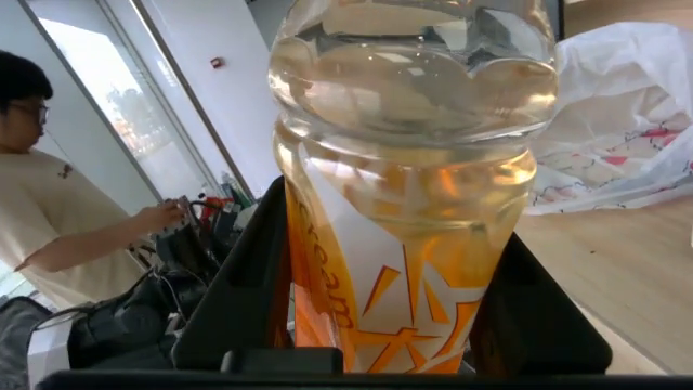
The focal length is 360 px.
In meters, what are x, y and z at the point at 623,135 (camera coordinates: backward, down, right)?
(-0.508, -0.086, 0.396)

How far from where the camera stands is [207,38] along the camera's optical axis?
2.59 metres

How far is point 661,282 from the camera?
0.30 m

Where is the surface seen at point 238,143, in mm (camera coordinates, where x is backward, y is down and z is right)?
(-2948, -434, -892)

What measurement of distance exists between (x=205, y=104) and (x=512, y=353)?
10.053 ft

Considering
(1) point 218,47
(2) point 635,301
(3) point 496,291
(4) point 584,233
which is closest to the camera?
(3) point 496,291

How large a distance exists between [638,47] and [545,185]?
0.22 metres

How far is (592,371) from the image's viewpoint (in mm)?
65

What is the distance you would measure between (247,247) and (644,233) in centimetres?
40.8

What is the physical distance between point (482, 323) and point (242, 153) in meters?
3.07

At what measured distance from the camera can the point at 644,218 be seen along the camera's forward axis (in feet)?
1.19

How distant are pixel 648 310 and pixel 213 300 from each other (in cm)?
35.1

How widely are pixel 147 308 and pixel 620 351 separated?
48.0 centimetres

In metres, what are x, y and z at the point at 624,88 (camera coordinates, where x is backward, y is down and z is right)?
(-0.545, -0.166, 0.426)

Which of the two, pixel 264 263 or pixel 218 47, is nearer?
pixel 264 263

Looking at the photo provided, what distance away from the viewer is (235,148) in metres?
2.97

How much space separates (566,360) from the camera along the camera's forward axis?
2.53 inches

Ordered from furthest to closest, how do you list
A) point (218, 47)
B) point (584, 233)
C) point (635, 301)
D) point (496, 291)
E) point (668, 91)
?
point (218, 47) → point (668, 91) → point (584, 233) → point (635, 301) → point (496, 291)

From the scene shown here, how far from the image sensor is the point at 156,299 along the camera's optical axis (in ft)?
1.45

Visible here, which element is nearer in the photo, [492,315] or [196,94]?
[492,315]

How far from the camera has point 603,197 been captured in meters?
0.39

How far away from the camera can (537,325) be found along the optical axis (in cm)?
7.1

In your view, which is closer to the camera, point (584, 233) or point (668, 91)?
point (584, 233)
